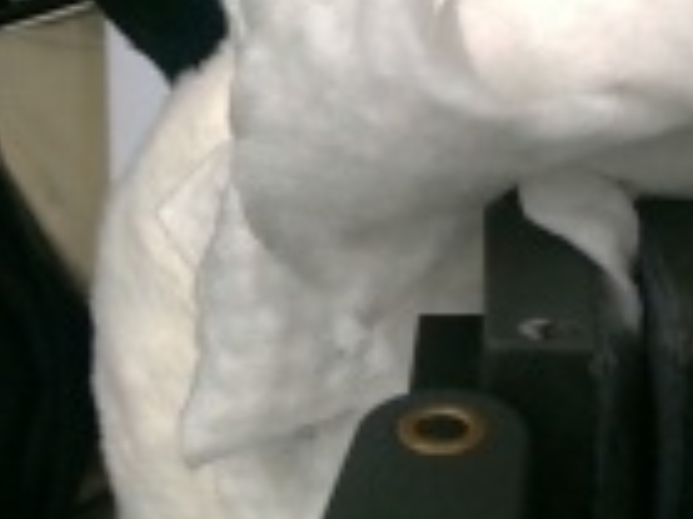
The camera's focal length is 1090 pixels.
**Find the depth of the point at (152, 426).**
Approx. 12.9 centimetres

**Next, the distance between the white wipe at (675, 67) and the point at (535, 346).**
Approx. 2.5 centimetres

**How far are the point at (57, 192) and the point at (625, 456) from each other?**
Approx. 33.2 centimetres

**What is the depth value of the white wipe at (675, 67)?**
Approx. 8.0 centimetres

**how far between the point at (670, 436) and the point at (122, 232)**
Approx. 8.2 centimetres

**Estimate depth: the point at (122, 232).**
Approx. 13.8 centimetres

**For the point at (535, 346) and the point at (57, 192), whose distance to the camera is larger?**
The point at (57, 192)

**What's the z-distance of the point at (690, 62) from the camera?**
Approx. 8.0 centimetres

